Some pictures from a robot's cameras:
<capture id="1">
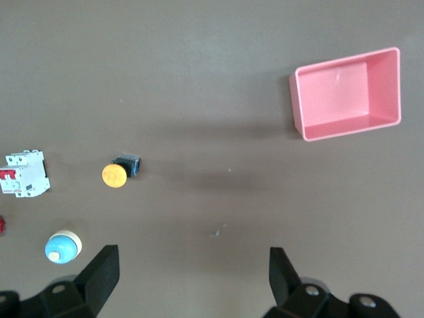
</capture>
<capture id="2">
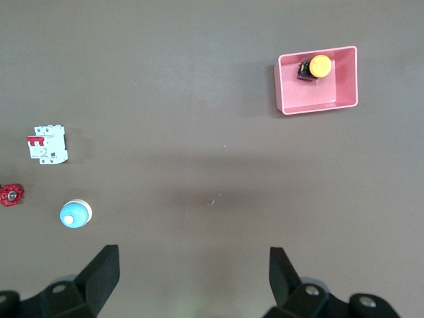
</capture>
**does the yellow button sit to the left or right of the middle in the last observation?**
right

